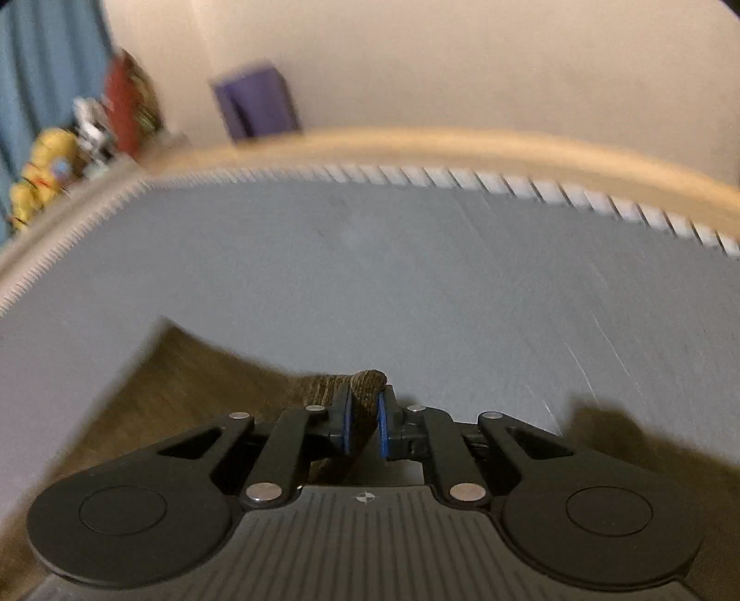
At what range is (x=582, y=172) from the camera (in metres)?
0.304

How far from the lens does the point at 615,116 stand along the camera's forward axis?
0.484 meters

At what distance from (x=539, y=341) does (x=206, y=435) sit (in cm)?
16.8

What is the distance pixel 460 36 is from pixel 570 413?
2.540 ft

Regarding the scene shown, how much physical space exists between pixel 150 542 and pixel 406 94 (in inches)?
35.38

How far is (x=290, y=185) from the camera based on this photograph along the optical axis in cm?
47.2

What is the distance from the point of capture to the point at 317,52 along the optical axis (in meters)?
0.747

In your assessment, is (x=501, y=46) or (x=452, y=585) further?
(x=501, y=46)

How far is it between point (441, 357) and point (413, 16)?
0.795 metres

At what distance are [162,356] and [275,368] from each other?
11.4 centimetres

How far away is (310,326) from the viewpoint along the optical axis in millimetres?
230

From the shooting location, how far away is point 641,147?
18.98 inches

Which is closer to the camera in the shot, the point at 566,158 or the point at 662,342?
the point at 662,342

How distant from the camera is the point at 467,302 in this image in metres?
0.211

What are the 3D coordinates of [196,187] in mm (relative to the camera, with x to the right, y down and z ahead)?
(-386, -274, 666)

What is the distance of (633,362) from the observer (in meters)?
0.145

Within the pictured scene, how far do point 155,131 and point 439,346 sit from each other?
1220mm

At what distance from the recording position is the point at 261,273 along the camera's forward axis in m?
0.299

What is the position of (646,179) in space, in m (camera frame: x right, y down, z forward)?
(0.293, -0.140, 0.260)

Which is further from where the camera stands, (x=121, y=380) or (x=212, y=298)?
(x=212, y=298)

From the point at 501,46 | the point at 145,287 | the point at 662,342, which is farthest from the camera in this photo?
the point at 501,46

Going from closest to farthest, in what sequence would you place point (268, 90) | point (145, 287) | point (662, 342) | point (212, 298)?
point (662, 342), point (212, 298), point (145, 287), point (268, 90)

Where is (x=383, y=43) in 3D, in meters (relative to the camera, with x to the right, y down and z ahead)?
(0.032, -0.648, 0.653)
